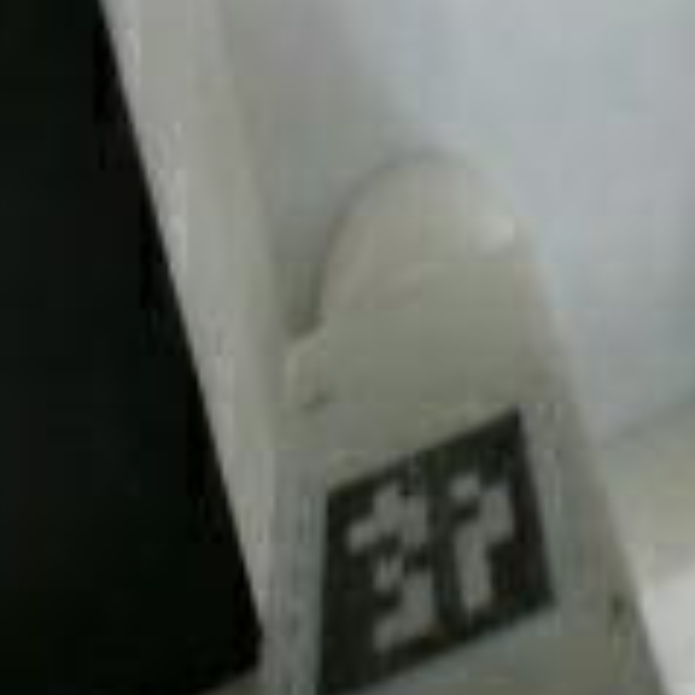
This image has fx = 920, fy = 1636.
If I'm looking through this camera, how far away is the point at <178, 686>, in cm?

15.7 cm

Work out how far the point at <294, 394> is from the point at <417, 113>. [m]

0.037 m

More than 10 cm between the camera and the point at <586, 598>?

no

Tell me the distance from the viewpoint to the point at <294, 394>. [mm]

111 mm

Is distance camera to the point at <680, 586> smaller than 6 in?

yes

